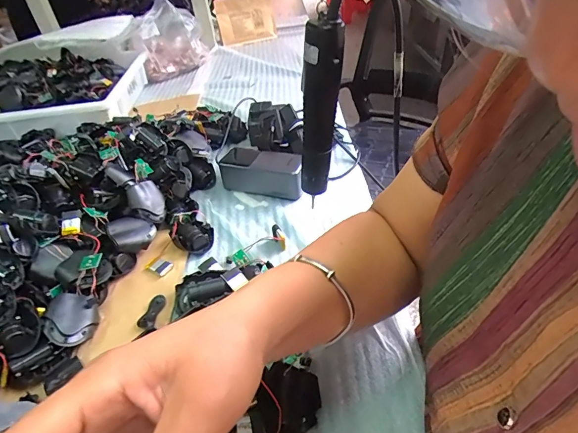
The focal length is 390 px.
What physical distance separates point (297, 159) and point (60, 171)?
1.128 ft

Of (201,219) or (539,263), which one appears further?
(201,219)

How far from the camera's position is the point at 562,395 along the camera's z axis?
0.174m

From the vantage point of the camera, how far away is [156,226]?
1.815 ft

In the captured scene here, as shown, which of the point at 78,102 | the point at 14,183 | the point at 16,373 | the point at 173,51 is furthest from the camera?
the point at 173,51

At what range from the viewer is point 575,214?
17.4 cm

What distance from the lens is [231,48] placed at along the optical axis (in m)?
1.156

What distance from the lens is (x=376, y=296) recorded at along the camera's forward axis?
31.9 cm

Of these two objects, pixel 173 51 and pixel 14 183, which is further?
pixel 173 51

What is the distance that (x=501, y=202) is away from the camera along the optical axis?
219mm

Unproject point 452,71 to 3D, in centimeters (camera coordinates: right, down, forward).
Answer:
(11.5, -10.2, 27.6)

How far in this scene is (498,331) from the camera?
211mm

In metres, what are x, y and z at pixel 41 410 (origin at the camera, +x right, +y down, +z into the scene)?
(-0.096, 0.075, 0.152)

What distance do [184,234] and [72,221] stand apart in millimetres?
137

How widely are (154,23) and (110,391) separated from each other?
1.029 m

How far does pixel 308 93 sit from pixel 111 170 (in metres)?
0.295

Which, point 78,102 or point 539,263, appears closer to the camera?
point 539,263

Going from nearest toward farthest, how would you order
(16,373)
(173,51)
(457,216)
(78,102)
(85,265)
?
1. (457,216)
2. (16,373)
3. (85,265)
4. (78,102)
5. (173,51)

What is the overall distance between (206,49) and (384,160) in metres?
0.598

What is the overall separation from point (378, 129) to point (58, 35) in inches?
37.28

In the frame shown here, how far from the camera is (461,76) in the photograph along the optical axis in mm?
269

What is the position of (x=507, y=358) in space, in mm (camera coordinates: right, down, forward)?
(116, 75, 209)

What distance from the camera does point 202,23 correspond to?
3.381ft
